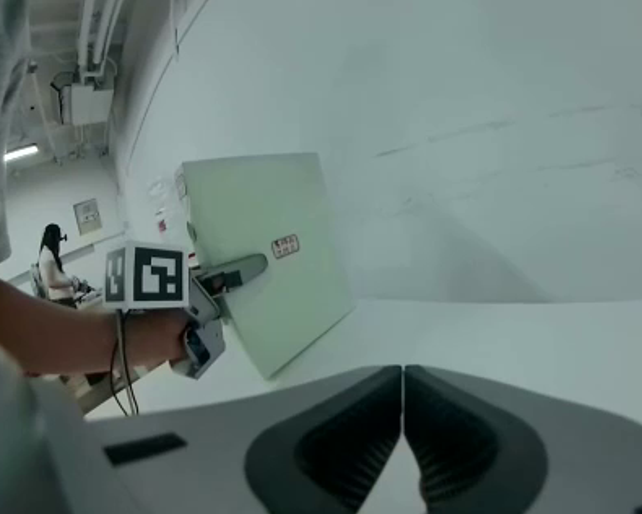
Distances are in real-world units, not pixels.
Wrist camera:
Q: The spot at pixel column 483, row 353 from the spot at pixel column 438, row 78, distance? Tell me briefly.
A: roughly 543 mm
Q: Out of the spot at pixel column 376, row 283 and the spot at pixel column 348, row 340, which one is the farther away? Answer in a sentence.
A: It's the spot at pixel column 376, row 283.
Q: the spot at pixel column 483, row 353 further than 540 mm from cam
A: No
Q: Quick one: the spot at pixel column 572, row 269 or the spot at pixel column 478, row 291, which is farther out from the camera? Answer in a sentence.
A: It would be the spot at pixel column 478, row 291.
